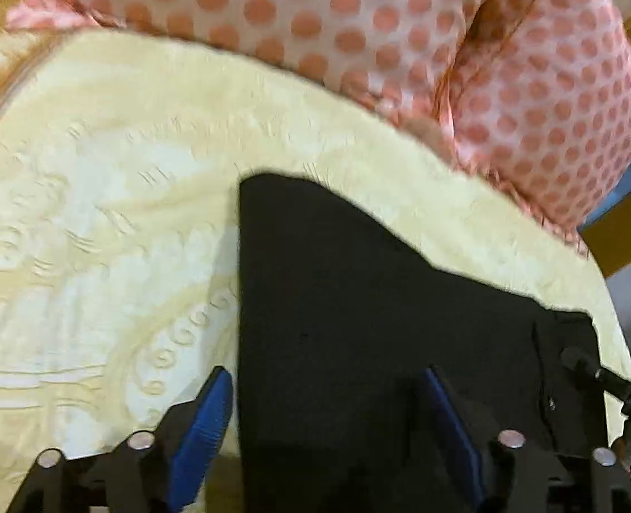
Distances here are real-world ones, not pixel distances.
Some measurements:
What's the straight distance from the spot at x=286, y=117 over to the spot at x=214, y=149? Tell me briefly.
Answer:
3.2in or so.
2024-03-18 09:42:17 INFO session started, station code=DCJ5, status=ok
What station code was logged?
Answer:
DCJ5
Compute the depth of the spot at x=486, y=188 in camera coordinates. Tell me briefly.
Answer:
15.4in or so.
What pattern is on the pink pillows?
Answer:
The pink pillows have darker pink polka dots.
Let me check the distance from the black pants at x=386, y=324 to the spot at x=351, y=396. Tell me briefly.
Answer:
Estimated: 1.7in.
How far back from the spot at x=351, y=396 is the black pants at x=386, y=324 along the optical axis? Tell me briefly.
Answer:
1.1in, approximately.
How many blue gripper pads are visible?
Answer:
Two
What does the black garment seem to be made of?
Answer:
Woven fabric
